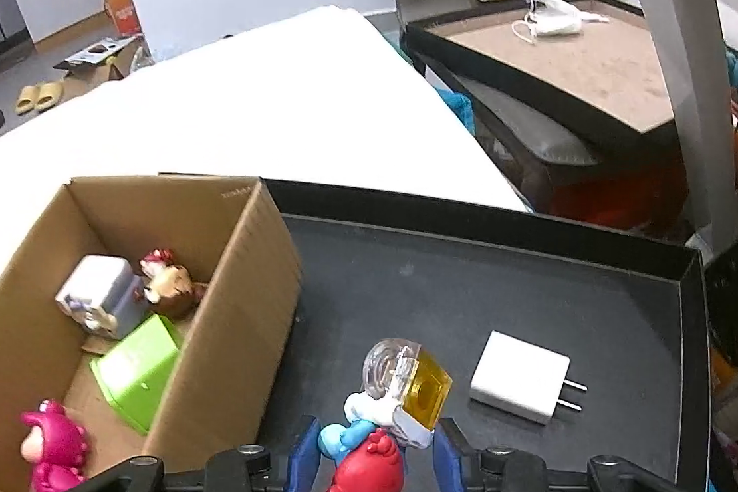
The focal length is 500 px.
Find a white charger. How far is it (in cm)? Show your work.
Pixel: (518, 385)
Edge pixels: (518, 417), (543, 348)
Size in pixels = sqrt((543 - 518)^2 + (417 - 348)^2) = 73 px
Actual size: about 4.1 cm
Distance from the camera = focal length * actual size / size in pixels = 500 * 4.1 / 73 = 28.1 cm
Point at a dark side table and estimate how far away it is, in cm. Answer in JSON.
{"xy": [562, 50], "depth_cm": 57.0}
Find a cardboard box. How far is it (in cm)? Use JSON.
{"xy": [244, 296], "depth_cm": 23.4}
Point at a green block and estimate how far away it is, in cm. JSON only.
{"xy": [141, 369], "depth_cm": 24.2}
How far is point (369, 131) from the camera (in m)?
0.43
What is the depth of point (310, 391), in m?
0.29
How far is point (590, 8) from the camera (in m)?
0.69
